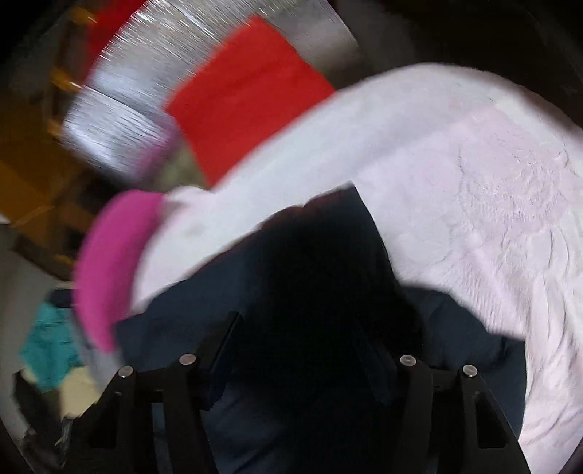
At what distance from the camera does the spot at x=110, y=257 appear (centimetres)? 35 cm
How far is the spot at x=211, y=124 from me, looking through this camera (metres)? 0.48 m
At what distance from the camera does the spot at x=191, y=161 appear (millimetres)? 740 mm
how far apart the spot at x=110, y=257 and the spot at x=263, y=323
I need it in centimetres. 42 cm
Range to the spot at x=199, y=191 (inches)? 19 in
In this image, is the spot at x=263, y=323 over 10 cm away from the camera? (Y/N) Y
